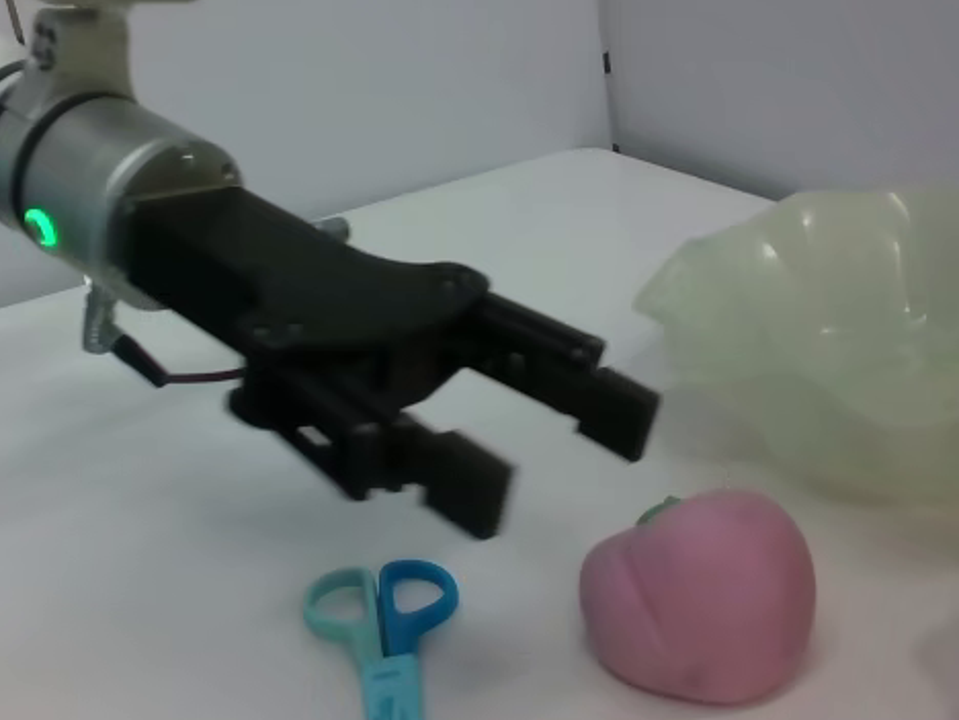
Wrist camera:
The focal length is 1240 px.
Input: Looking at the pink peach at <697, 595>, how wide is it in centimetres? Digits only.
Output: 6.5
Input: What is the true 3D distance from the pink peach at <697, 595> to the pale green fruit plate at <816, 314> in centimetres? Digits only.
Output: 23.1
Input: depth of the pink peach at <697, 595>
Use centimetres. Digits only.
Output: 34.2
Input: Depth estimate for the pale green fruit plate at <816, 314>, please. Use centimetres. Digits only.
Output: 53.2
